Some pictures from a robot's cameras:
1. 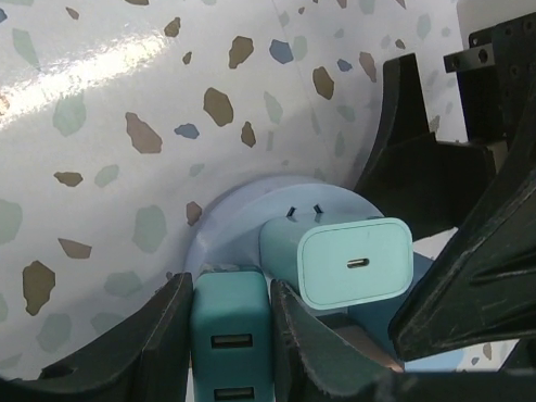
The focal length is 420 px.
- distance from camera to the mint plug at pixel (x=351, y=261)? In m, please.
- Around 0.144 m
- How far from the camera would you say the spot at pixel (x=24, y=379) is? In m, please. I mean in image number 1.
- Around 0.157 m
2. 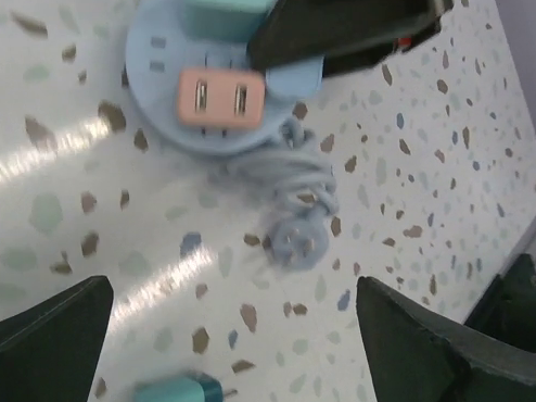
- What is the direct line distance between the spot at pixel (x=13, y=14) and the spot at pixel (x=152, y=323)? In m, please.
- Around 0.182 m
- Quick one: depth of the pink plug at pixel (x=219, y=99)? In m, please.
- Around 0.190 m
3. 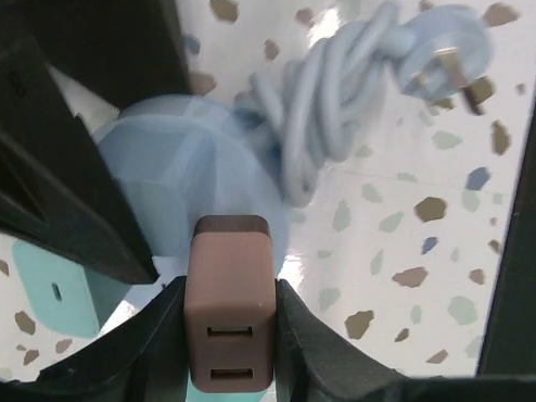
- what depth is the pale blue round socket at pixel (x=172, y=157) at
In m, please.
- Around 0.132 m
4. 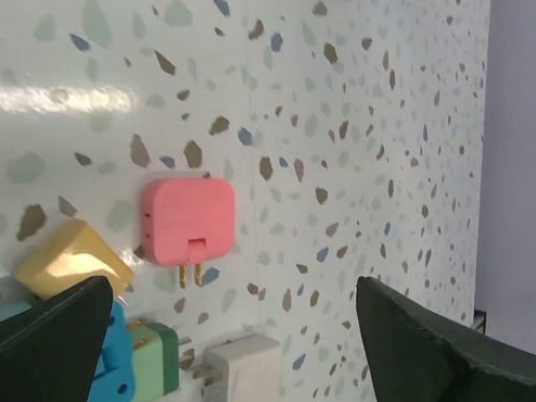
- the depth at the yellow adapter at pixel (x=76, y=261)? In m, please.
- Around 0.208 m
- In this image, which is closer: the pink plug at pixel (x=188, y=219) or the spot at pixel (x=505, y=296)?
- The pink plug at pixel (x=188, y=219)
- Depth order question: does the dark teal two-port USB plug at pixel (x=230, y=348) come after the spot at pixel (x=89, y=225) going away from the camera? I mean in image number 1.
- No
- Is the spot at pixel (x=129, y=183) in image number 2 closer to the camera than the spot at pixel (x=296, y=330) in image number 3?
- No
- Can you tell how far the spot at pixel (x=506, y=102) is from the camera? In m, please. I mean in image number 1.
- Around 0.169 m
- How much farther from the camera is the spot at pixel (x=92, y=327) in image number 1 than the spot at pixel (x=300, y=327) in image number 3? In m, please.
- 0.076 m
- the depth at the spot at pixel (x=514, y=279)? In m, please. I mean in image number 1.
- Around 0.143 m
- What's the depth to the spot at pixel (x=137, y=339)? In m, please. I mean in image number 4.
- Around 0.241 m
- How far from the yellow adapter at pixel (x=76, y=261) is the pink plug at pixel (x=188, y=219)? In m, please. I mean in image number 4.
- Around 0.078 m
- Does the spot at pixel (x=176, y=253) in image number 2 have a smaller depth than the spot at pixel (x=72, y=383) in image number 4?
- No
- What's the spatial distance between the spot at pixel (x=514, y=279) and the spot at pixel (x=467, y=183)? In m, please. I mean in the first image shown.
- Around 0.083 m
